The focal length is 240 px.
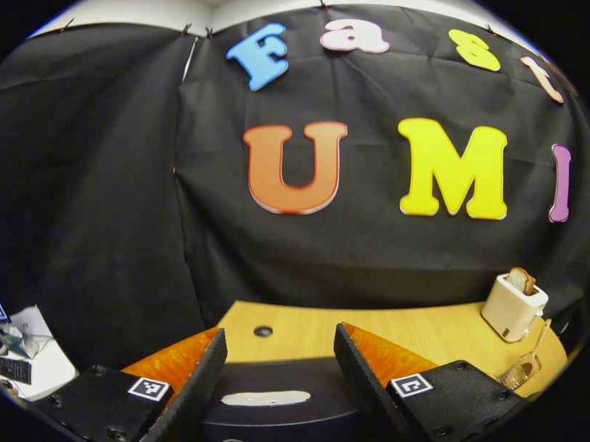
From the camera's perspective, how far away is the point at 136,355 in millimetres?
579

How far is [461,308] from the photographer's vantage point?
0.54 metres

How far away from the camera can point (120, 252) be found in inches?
22.69

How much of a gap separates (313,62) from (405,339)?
36.94 inches

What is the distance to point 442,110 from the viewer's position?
1.472ft

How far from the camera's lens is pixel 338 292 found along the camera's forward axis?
646mm

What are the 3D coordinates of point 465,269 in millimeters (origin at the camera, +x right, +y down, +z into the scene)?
(493, 149, 514)

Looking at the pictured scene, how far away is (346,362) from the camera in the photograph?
0.10 metres

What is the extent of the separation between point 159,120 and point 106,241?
0.50m

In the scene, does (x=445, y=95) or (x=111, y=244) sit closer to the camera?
(x=445, y=95)

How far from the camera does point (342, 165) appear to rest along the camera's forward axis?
1.939 feet

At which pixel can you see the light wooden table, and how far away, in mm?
[429,328], 489 mm

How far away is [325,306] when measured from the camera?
2.209 ft

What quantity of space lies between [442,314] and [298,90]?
0.89 metres

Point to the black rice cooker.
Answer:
(274, 418)

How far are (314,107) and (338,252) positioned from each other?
0.48m

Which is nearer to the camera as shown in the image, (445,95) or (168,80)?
(445,95)

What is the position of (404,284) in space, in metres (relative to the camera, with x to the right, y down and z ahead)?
(0.318, 0.204, 0.585)
